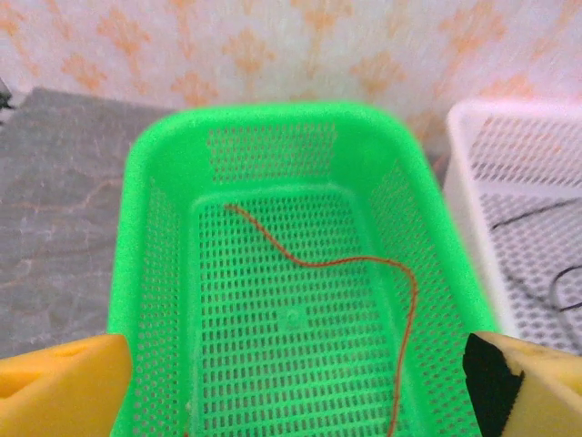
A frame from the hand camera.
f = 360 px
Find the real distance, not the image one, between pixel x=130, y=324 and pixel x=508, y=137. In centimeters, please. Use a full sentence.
In the real scene, pixel x=130, y=324 and pixel x=508, y=137 are separated by 41.0 centimeters, point to point.
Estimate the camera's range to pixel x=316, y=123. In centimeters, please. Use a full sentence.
Seen from the camera, pixel x=316, y=123 lies at a depth of 35.5 centimeters.
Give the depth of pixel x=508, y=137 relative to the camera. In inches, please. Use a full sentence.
From where the picture was taken, pixel x=508, y=137 is about 15.2 inches away.
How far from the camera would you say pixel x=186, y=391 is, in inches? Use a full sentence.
Seen from the camera, pixel x=186, y=391 lies at a depth of 11.8 inches.
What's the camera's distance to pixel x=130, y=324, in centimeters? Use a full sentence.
The z-distance from the camera to pixel x=130, y=324 is 24.0 centimeters.
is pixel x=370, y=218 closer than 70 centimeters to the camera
yep
